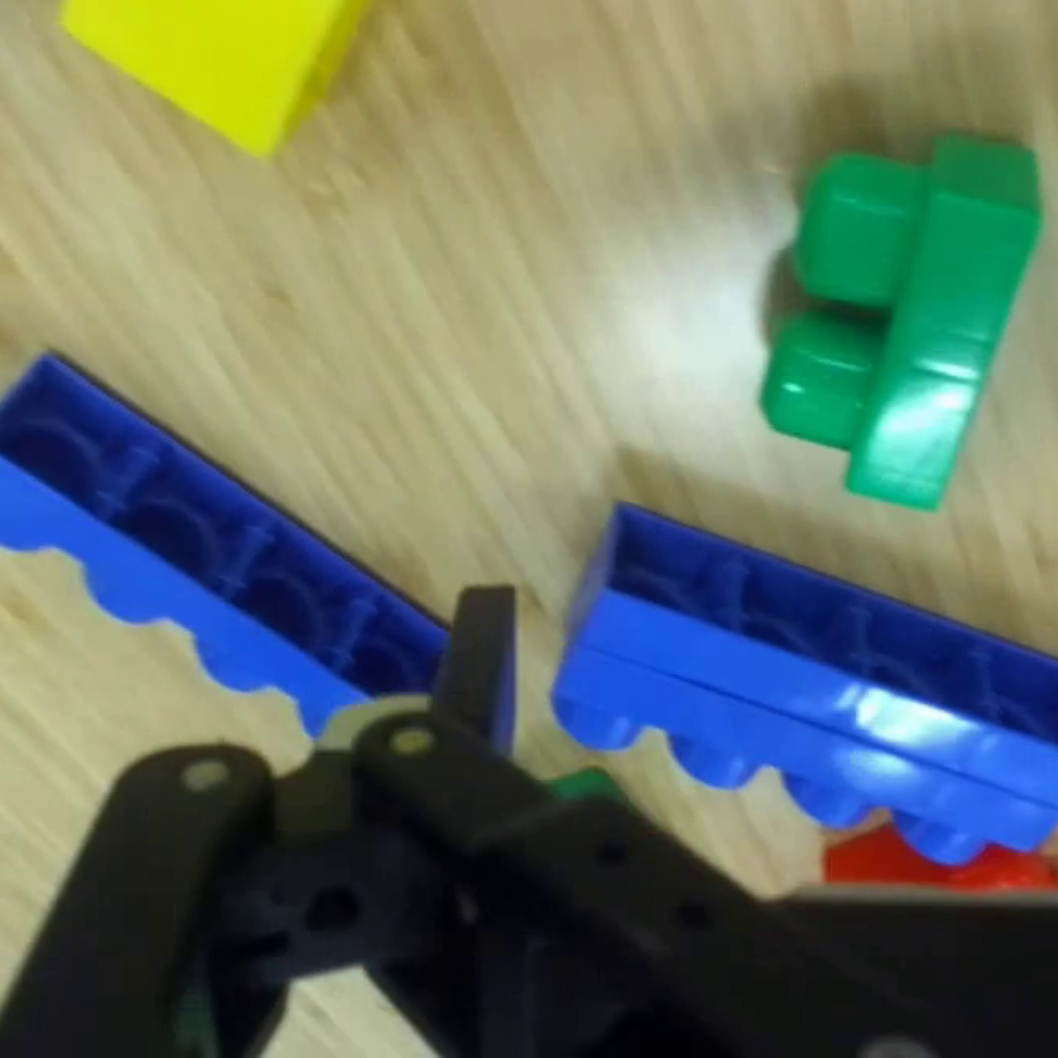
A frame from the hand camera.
Q1. Should the camera pan left to bring the small green plastic brick at x=913, y=250 to the centre of the shot?
A1. No

Q2. Would the centre of the photo get closer to the small green plastic brick at x=913, y=250 if the small green plastic brick at x=913, y=250 were nudged slightly rightward?
A2. No

